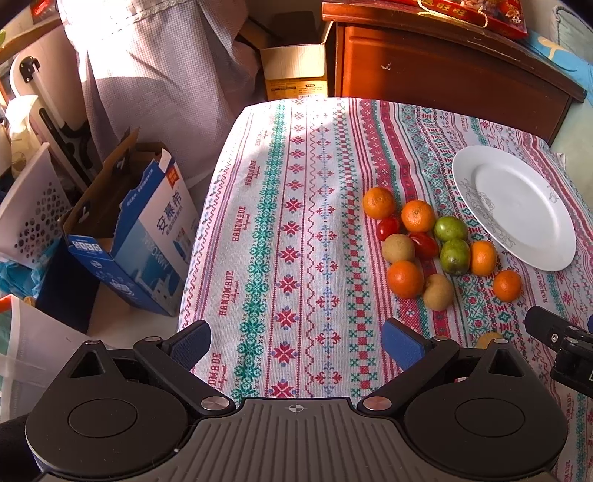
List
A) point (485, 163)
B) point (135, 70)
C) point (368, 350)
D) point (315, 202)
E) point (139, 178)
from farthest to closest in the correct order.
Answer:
point (139, 178) > point (135, 70) > point (485, 163) > point (315, 202) > point (368, 350)

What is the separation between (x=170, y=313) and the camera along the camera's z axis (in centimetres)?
53.6

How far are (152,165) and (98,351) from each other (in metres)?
0.416

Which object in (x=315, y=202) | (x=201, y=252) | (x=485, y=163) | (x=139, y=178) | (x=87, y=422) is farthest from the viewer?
(x=139, y=178)

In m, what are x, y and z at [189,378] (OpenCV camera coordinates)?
(-0.031, 0.035, 0.069)

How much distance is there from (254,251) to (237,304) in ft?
0.166

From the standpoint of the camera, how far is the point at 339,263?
230 mm

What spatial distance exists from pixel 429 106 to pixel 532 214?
23.8cm

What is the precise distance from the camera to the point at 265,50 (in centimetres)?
42.9

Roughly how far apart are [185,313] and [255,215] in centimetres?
11.3

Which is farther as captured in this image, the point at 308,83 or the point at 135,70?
the point at 308,83

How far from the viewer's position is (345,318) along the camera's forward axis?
205mm

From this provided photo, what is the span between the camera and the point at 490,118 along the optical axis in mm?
353

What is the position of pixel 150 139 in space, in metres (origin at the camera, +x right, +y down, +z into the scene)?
(-0.294, -0.232, 0.460)

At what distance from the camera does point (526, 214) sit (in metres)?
0.257

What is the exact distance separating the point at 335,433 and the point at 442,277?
0.616ft

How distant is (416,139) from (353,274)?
234 mm

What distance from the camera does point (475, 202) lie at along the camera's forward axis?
0.256 metres

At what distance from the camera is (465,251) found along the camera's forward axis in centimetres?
21.0

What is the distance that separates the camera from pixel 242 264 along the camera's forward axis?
0.235 meters

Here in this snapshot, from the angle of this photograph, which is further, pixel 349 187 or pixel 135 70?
pixel 135 70

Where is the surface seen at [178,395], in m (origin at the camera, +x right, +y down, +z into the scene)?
(-0.031, 0.037, 0.062)

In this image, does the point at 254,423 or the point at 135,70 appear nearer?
the point at 254,423
